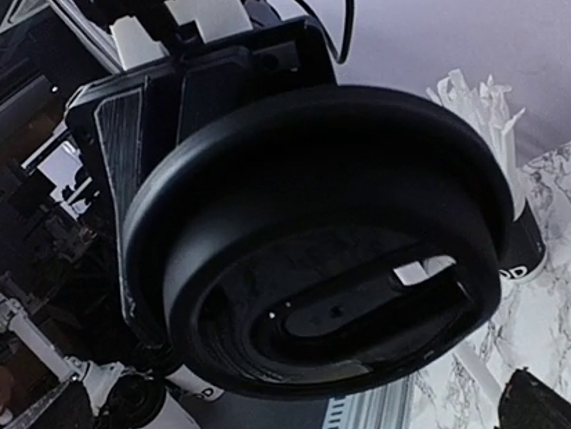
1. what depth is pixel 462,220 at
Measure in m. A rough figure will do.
0.08 m
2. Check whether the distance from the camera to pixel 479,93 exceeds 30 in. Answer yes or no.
no
